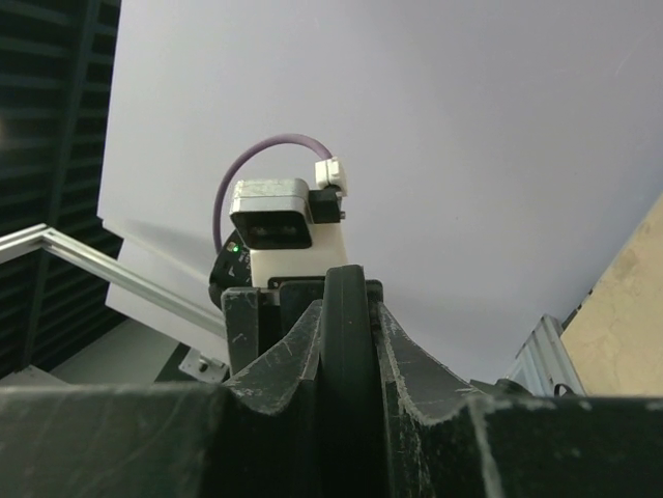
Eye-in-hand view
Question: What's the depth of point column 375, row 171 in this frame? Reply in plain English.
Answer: Somewhere near 75.7 cm.

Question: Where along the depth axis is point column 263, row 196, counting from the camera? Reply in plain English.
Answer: About 24.7 cm.

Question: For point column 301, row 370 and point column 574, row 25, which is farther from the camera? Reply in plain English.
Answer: The farther one is point column 574, row 25.

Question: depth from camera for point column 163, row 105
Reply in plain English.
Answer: Somewhere near 85.4 cm.

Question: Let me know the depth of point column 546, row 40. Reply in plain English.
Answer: Estimated at 61.8 cm.

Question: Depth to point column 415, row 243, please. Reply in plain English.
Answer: About 78.0 cm.

